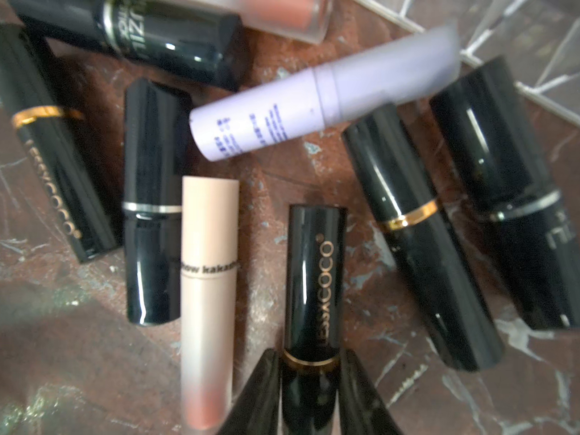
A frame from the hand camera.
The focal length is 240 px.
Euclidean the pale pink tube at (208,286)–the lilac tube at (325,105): 6.6cm
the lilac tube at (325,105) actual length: 8.1cm
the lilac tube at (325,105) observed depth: 7.4cm
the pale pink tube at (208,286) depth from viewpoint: 8.2cm
